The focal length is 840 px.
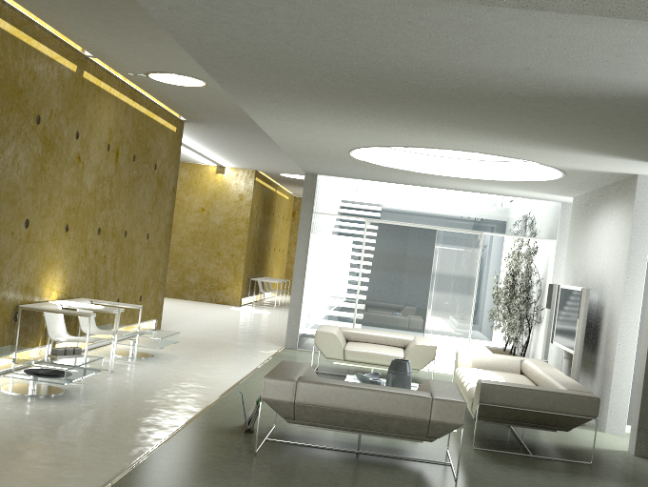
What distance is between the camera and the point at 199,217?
20.4 m

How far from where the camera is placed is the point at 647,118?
5887 mm

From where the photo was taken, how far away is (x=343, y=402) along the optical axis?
237 inches

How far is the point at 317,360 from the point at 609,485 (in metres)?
5.91

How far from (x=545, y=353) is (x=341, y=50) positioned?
7.33m

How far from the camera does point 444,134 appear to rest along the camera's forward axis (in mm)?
7684

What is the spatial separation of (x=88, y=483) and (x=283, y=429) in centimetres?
236

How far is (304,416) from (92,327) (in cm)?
408

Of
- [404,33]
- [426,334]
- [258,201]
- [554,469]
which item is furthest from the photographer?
[258,201]

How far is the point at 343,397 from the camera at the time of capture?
602 cm

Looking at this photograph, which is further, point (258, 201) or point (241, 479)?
point (258, 201)

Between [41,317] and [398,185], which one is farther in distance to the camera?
[398,185]

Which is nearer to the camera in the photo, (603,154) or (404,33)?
(404,33)

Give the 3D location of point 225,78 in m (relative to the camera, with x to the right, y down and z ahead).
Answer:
(-0.73, -1.22, 6.31)

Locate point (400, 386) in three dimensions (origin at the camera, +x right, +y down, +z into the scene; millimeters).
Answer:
(774, 1450, 8515)

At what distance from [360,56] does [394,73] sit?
0.42 meters

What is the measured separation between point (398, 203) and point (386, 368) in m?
3.51

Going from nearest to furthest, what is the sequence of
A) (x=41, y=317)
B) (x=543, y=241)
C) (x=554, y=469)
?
1. (x=554, y=469)
2. (x=41, y=317)
3. (x=543, y=241)

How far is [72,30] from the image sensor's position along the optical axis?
315 inches

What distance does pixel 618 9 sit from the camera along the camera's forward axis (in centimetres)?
380

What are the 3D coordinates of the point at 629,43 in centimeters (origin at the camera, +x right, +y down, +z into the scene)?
(150, -98, 416)

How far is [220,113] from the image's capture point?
12101mm

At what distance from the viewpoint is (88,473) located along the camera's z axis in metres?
5.13
